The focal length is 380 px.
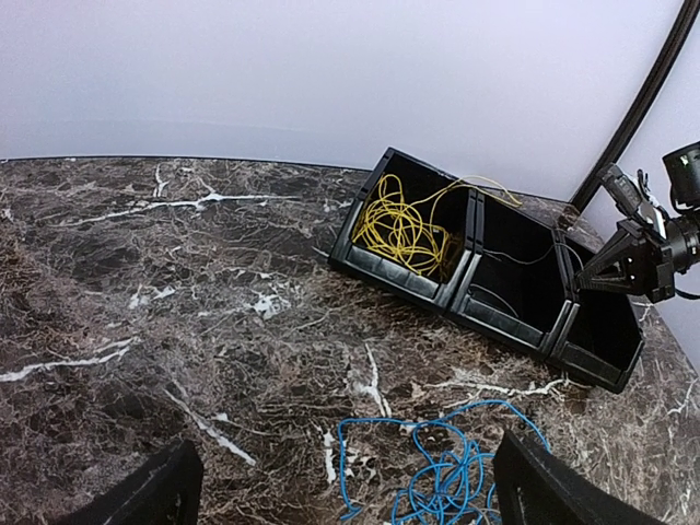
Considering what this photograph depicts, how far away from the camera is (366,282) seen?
38.2 cm

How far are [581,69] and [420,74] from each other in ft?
1.101

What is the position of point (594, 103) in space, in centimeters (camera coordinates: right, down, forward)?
(50.8, -32.2, 58.5)

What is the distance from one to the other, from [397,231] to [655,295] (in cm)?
30.6

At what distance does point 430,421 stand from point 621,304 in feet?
0.992

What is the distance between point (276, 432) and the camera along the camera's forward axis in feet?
0.817

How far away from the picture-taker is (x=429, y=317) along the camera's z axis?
370mm

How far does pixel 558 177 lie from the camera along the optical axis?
0.718 m

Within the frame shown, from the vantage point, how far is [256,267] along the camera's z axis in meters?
0.356

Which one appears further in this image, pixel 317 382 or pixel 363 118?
pixel 363 118

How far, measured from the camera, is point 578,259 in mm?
428

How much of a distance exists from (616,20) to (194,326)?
0.812 metres

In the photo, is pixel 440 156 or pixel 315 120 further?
pixel 440 156

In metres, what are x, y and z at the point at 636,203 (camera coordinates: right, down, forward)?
(0.290, -0.059, 0.286)

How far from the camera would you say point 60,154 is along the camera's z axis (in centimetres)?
41.8

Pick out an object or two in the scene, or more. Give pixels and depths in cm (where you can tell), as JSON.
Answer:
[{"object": "black three-compartment bin", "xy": [509, 323], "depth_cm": 33.7}, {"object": "yellow cable", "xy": [407, 224]}]

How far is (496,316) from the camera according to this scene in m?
0.338

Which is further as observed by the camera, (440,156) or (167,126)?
(440,156)
